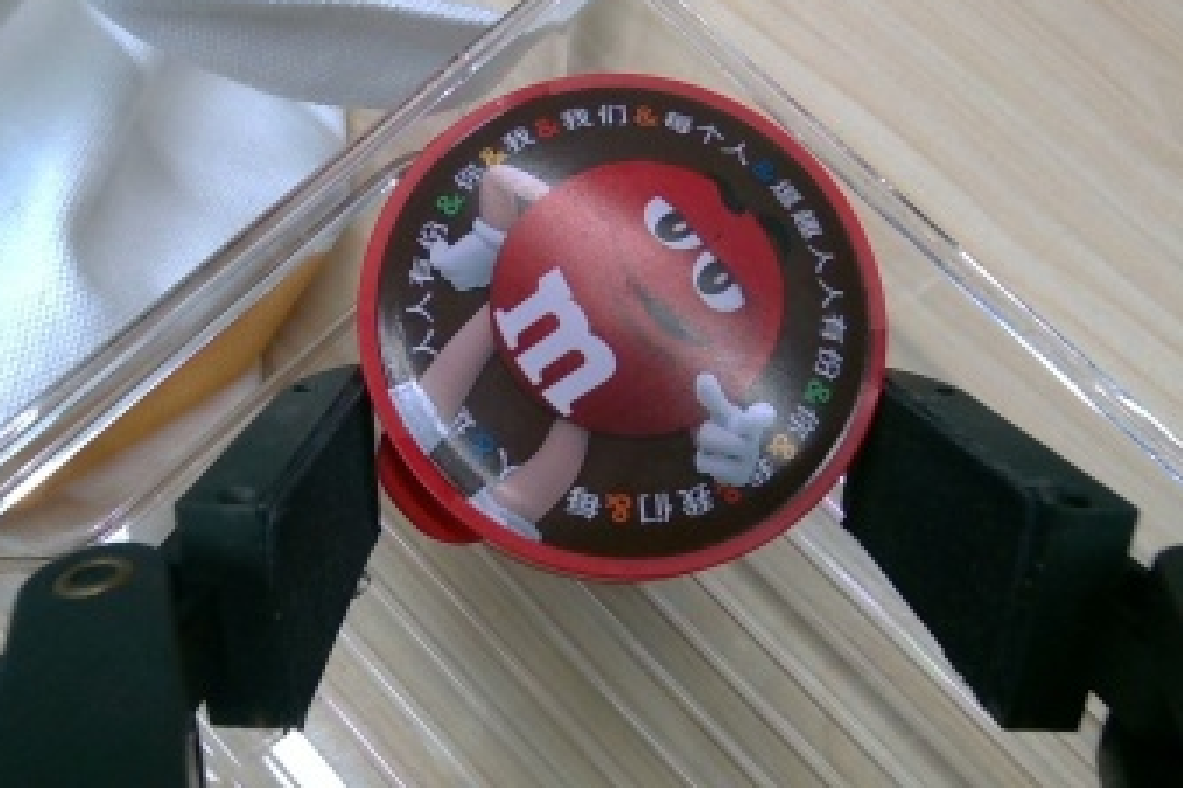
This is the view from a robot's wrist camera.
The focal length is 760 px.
**Question:** Find the true width of the round red candy tin. Measure in millimetres. No need to be exact.
**Answer:** 53

**Question:** How far away from the viewer does the round red candy tin sit? Measure in millimetres. No need to be exact.
**Answer:** 76

